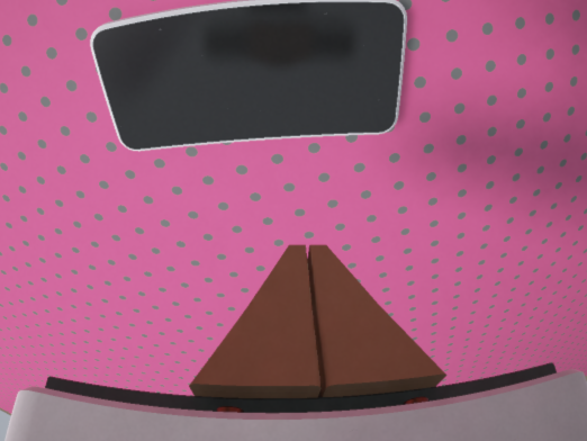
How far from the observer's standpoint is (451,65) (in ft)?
0.529

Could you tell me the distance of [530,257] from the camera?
0.274m

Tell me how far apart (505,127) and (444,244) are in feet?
0.322

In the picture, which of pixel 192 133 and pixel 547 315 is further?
pixel 547 315

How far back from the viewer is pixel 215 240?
23.6 cm

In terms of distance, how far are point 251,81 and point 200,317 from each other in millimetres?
215

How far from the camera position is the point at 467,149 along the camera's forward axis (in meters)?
0.196

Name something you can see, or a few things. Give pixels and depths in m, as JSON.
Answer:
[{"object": "phone", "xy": [253, 70], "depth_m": 0.152}]

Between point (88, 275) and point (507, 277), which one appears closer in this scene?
point (88, 275)

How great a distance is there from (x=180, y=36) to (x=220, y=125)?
4.8 centimetres

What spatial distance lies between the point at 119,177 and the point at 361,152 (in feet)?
0.457

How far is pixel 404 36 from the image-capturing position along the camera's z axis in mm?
144

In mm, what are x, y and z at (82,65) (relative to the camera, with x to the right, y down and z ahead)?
(-103, -76, 148)

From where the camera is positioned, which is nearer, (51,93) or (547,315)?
(51,93)

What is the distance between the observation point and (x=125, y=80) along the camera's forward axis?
5.87 inches

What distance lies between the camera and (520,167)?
0.207m

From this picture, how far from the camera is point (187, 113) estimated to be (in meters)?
0.164

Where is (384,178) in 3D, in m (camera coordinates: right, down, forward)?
(0.053, -0.024, 0.209)
